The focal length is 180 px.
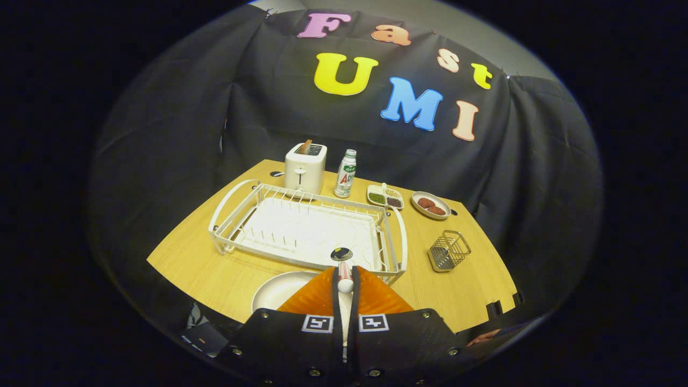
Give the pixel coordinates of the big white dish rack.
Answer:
(307, 228)

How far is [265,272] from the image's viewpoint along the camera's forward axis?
30.2 centimetres

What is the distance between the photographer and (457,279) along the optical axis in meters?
0.362

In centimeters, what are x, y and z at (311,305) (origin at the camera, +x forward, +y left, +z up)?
(8.1, 2.1, -6.8)

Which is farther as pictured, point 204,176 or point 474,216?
point 474,216

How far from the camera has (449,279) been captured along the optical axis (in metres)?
0.362

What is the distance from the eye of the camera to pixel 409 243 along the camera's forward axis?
0.483 metres

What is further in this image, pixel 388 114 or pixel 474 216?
pixel 474 216

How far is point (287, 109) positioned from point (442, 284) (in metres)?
1.043

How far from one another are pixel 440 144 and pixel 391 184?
413 mm

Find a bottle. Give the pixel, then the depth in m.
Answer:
(346, 173), 0.587 m

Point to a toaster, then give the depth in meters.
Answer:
(305, 167), 0.512 meters

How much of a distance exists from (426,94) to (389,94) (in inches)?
9.05

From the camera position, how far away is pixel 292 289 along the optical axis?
273mm

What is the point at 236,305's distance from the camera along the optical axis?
0.211 m

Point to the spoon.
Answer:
(344, 266)

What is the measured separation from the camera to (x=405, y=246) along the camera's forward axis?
0.973 ft

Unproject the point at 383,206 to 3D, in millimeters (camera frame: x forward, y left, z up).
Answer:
(651, -130, -24)

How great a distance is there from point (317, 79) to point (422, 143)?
70.4cm

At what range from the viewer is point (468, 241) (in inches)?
20.95

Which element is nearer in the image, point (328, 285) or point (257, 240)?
point (328, 285)

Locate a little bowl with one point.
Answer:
(430, 205)

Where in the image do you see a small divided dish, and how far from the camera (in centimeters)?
[385, 196], 70.3 centimeters
